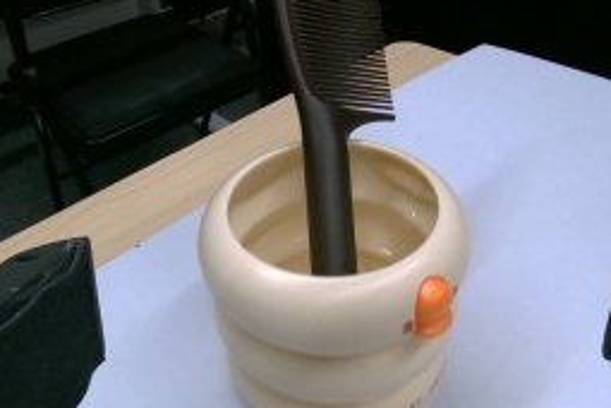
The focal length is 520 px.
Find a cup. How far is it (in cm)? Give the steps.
Pixel: (336, 327)
Edges: (212, 292), (456, 292)
Size in pixels = 456 - 212 = 244 px
True size ≈ 8.4 cm
Depth = focal length × true size / size in pixels = 520 × 8.4 / 244 = 17.9 cm
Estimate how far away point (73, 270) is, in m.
0.084
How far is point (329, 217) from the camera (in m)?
0.187
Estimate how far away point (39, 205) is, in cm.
139.3
